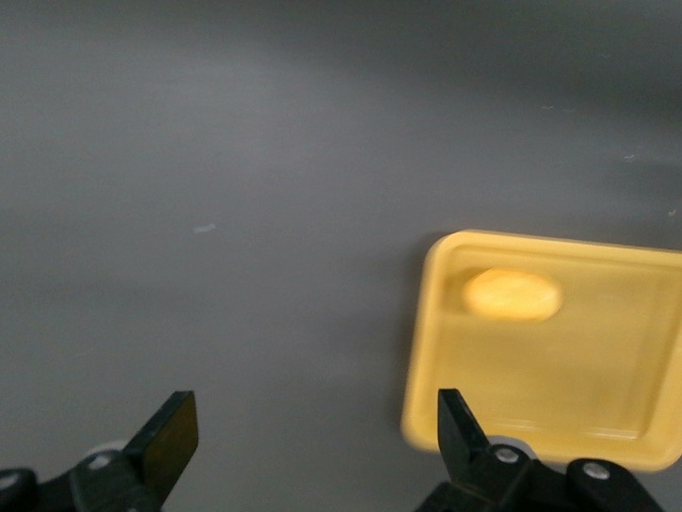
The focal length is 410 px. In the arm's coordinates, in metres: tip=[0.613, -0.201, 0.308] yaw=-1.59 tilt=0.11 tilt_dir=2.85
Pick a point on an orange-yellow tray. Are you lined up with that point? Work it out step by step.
Orange-yellow tray: at (581, 383)
Going straight down, the gripper lands at: (343, 262)
Gap right in the picture ≈ 0.283 m
Gap up in the picture ≈ -0.152 m
Picture right, in the arm's axes = (cos(yaw), sin(yaw)) = (cos(-1.59), sin(-1.59)) = (-0.019, -1.000)
Picture up, in the arm's axes = (-sin(yaw), cos(yaw)) = (1.000, -0.019)
Move = gap right * picture right + gap up * picture up = 0.283 * (-0.019, -1.000) + (-0.152) * (1.000, -0.019) = (-0.157, -0.280) m
New position = tip + move = (0.613, -0.201) + (-0.157, -0.280) = (0.456, -0.481) m
Distance to move = sqrt((-0.157)^2 + (-0.280)^2) = 0.321 m
Lined up (within 0.02 m)? 0.321 >= 0.02, so no
